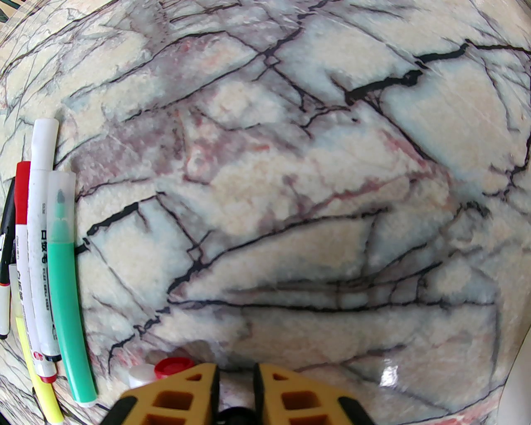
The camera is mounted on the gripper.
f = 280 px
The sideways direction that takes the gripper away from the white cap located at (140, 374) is right.
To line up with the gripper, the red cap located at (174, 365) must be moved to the right in this image.
